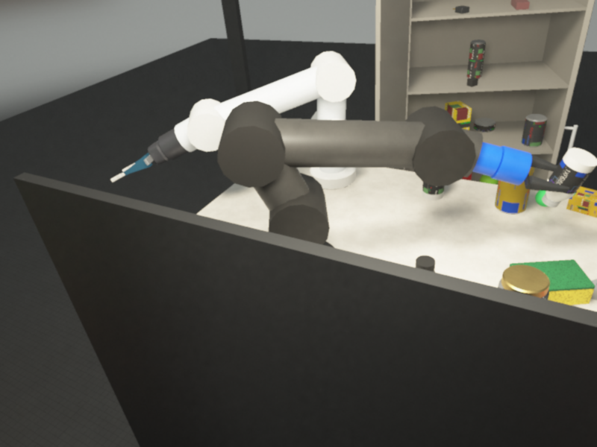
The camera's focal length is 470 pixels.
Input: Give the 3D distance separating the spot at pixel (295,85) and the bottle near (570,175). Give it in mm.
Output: 583mm
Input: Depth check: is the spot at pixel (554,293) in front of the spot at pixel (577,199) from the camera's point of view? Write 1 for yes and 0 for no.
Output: 1
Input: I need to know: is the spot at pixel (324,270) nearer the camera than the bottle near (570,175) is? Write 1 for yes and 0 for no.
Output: 1
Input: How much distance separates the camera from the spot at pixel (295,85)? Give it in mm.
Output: 1067mm
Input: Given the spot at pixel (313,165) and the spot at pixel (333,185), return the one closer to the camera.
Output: the spot at pixel (313,165)
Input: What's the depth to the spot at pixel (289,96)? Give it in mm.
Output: 1070mm
